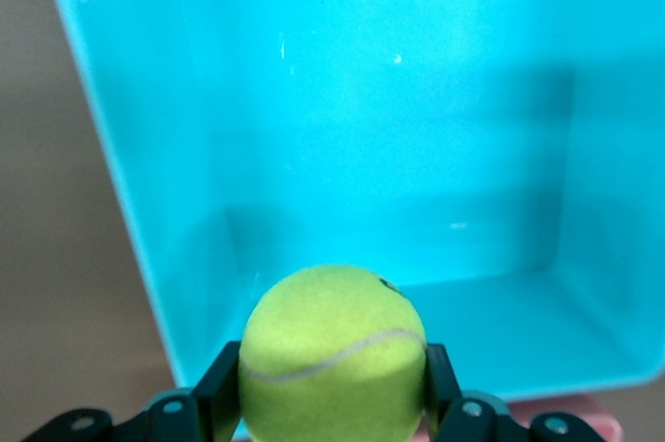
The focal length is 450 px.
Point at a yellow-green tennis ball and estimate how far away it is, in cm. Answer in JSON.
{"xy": [333, 359], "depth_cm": 12.7}
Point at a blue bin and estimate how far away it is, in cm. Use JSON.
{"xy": [472, 112], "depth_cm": 26.9}
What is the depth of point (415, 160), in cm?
27.8
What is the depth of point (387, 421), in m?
0.131
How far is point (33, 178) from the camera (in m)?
0.257
